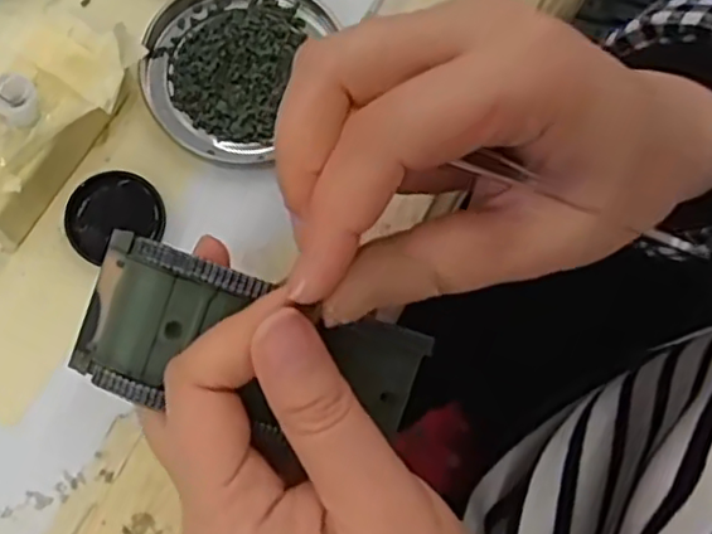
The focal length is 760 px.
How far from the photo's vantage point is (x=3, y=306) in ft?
0.836

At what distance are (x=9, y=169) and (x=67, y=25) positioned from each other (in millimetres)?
58

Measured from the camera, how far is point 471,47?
0.186 meters

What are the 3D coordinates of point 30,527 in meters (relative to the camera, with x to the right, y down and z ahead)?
(-0.108, 0.087, 0.239)

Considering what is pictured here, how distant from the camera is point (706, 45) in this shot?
0.268 m

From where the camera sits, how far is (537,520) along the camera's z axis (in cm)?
36.4

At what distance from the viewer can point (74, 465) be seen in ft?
0.810

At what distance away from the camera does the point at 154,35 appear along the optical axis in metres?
0.294

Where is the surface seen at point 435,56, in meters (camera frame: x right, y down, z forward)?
(0.018, -0.050, 0.187)

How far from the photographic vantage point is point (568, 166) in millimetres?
197

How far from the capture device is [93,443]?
0.250 metres

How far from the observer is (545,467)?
1.225ft

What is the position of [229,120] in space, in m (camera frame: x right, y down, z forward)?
(-0.049, -0.056, 0.284)
